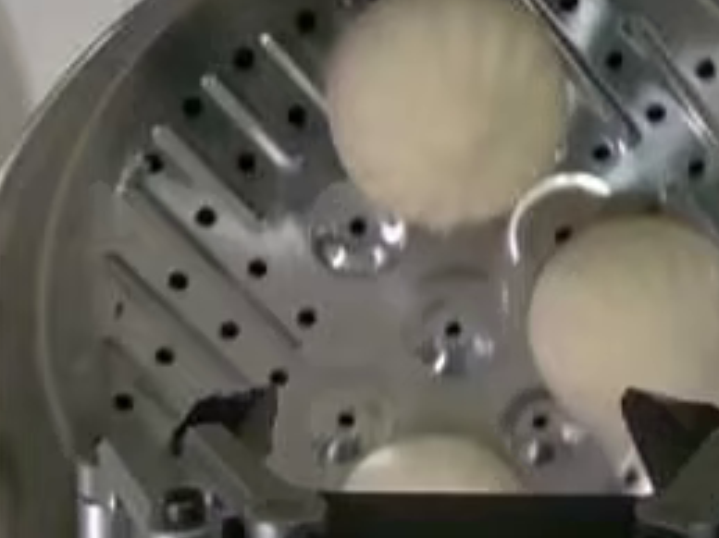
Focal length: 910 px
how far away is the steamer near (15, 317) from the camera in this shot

I'd estimate 11.6 in.

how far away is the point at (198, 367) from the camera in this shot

I'd estimate 13.0 in.

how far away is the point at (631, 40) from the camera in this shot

I'd estimate 11.7 in.

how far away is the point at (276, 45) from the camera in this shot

I'd estimate 11.5 in.

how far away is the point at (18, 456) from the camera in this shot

I'd estimate 11.6 in.

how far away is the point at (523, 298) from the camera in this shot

I'd estimate 12.9 in.

